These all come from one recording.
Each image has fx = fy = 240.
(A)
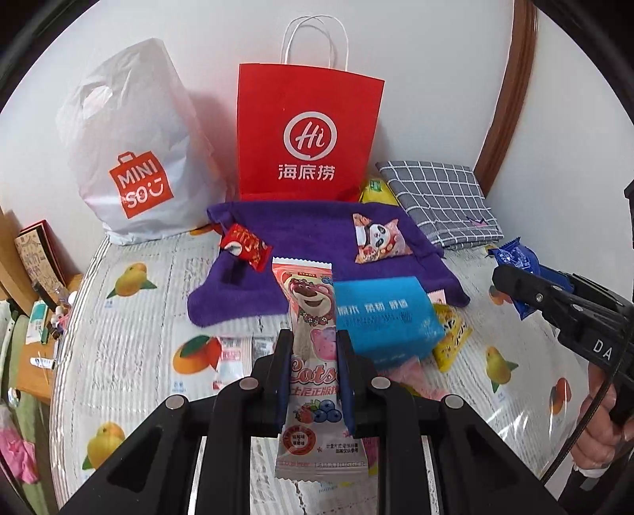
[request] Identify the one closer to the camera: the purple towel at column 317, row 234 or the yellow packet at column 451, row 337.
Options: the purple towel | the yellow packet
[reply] the yellow packet
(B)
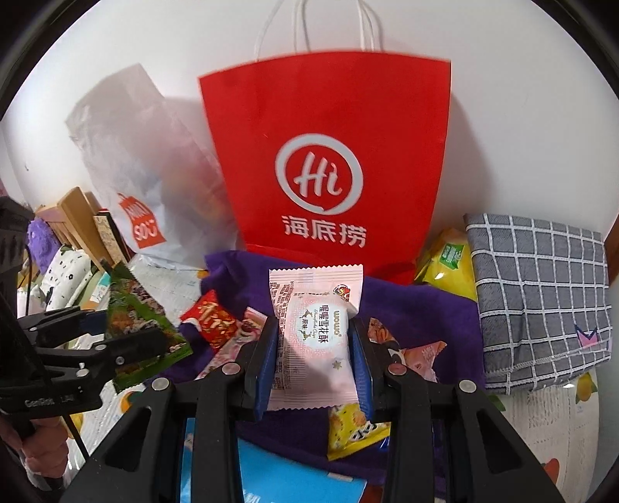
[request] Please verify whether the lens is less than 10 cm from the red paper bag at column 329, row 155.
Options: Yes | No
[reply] No
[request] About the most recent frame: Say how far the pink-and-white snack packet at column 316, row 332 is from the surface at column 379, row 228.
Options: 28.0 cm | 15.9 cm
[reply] 15.9 cm
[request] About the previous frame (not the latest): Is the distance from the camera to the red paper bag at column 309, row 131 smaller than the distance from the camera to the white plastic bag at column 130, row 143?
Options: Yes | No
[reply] No
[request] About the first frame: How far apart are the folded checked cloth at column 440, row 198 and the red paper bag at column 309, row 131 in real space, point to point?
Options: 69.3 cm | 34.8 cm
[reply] 34.8 cm
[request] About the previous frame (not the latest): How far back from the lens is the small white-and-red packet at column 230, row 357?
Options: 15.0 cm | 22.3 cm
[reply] 22.3 cm
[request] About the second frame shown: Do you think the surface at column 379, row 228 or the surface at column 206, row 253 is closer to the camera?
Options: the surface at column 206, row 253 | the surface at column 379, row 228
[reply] the surface at column 379, row 228
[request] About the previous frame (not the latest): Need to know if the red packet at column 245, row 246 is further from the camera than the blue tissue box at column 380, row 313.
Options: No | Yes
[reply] Yes
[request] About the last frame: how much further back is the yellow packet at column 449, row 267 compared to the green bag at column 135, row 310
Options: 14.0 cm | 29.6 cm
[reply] 14.0 cm
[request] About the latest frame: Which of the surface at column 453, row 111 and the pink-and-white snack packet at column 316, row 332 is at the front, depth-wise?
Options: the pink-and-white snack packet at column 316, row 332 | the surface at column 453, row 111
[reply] the pink-and-white snack packet at column 316, row 332
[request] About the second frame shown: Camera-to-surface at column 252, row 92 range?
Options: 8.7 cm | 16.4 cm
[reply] 16.4 cm
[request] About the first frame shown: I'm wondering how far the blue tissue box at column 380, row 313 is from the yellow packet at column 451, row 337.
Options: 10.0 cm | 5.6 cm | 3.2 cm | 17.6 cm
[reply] 10.0 cm
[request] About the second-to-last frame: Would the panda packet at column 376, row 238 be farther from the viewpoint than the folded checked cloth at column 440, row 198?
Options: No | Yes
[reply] No
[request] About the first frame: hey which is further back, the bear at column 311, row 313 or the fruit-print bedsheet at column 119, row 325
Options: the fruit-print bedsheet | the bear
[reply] the fruit-print bedsheet
